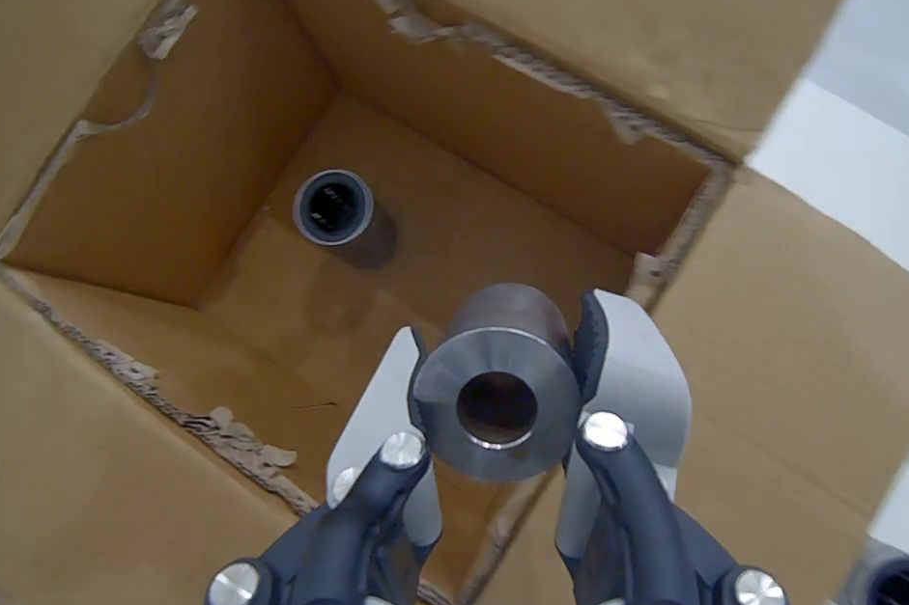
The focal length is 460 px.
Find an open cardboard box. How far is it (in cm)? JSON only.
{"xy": [511, 161], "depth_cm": 32.1}
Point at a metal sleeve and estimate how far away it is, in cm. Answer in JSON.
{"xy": [538, 383], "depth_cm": 9.5}
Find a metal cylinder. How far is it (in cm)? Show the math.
Location: (499, 411)
Edge pixels: (413, 400), (572, 370)
Size in pixels = sqrt((572 - 413)^2 + (400 - 370)^2) = 162 px
True size: about 3.6 cm
Distance = focal length * true size / size in pixels = 460 * 3.6 / 162 = 10.2 cm
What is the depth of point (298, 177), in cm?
37.3
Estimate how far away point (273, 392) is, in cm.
30.0
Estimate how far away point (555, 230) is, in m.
0.356
